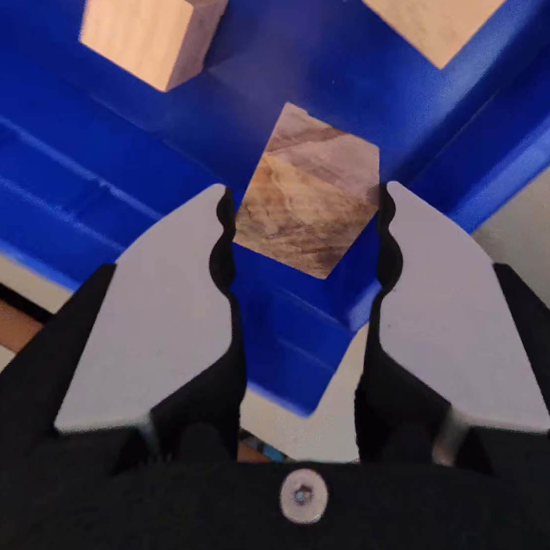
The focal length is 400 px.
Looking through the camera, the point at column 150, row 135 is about 22.4 cm away.
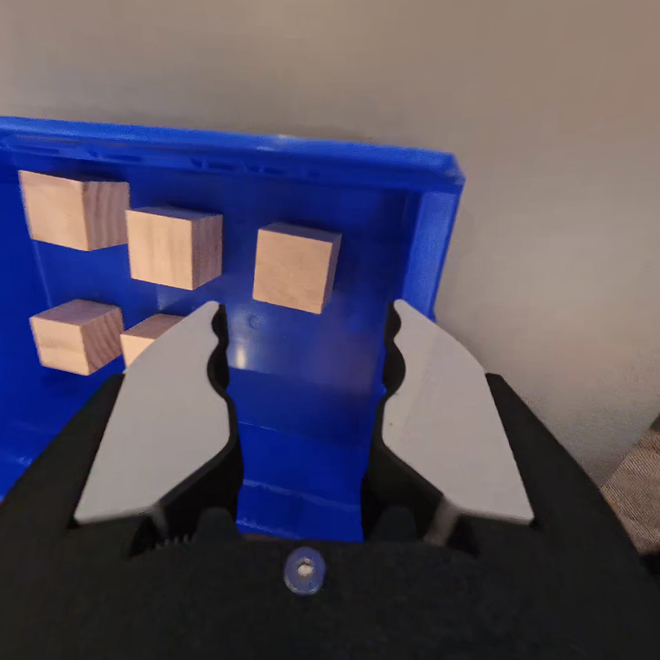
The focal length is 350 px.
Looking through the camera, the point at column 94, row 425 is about 7.3 cm away.
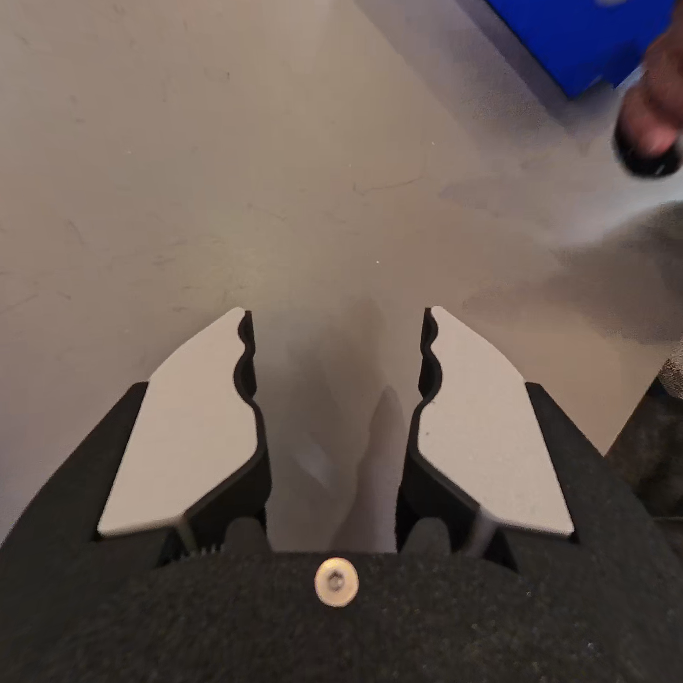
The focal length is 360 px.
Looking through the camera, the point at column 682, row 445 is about 29.2 cm away.
